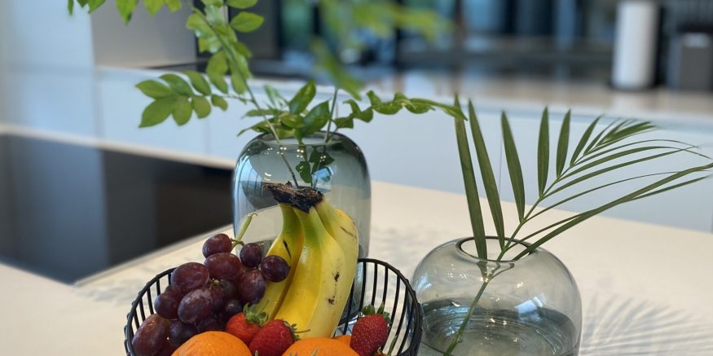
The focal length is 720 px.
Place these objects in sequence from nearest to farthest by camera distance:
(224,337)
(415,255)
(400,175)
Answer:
(224,337) → (415,255) → (400,175)

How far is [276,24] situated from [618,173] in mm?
2265

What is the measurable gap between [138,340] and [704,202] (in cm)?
162

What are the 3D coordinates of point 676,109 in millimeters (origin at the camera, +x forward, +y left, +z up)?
(1954, -865, 185)

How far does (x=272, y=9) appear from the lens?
2.93 metres

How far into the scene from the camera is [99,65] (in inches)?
48.2

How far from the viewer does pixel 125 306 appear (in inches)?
32.7

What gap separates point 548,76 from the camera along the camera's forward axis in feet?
9.36

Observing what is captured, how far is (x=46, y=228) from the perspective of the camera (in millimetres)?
1136

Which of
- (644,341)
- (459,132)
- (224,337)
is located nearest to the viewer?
(224,337)

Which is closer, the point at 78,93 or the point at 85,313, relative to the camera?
the point at 85,313

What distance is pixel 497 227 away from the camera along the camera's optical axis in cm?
62

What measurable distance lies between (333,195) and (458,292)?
18 centimetres

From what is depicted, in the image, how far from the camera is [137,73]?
3.47ft

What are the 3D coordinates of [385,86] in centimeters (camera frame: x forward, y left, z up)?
(256, -10, 32)

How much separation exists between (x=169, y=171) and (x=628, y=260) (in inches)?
37.2

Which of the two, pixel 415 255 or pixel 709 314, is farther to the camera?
pixel 415 255

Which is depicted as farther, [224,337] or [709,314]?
[709,314]

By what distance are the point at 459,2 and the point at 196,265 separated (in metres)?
3.13

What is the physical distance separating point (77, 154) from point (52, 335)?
106cm

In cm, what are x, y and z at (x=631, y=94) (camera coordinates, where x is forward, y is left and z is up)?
(233, -88, 27)

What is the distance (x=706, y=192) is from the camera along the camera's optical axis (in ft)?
5.84

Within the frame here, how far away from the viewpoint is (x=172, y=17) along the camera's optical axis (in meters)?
0.99
